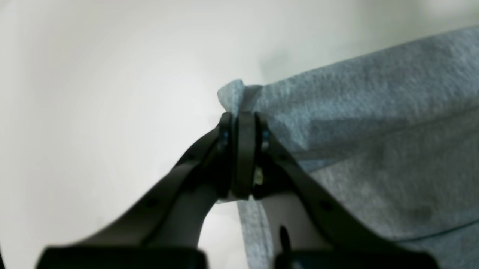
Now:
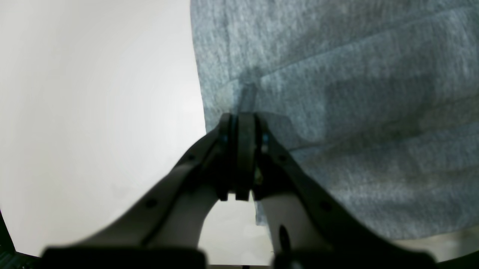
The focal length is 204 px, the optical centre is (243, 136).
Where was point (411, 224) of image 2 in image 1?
out of view
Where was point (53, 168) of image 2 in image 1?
out of view
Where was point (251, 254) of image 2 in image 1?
out of view
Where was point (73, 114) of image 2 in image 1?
out of view
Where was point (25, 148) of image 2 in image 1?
out of view
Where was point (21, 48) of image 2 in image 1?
[58, 236]
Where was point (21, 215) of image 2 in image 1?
out of view
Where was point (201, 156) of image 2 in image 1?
on the gripper
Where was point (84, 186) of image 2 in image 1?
out of view
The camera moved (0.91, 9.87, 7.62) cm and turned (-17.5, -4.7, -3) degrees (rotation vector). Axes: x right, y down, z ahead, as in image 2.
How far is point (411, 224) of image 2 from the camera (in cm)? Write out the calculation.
In image 1: out of view, so can't triangulate
Depth ≈ 13.4 cm
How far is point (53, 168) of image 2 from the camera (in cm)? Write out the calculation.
In image 1: out of view, so can't triangulate
Depth ≈ 21.2 cm
